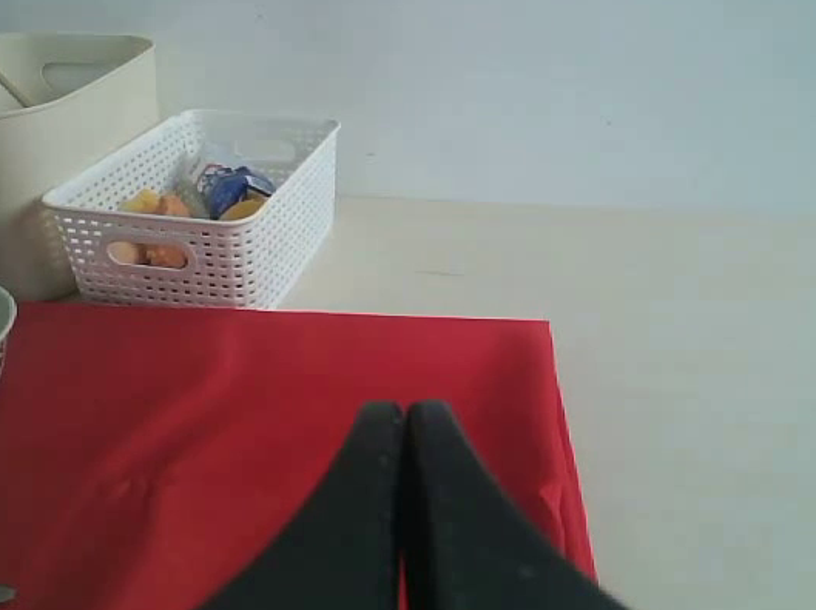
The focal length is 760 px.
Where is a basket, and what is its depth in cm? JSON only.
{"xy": [246, 261], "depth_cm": 48.1}
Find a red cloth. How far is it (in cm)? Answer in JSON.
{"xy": [147, 444], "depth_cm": 40.1}
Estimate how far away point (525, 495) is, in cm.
34.7
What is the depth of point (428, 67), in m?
0.641
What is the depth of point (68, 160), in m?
0.522
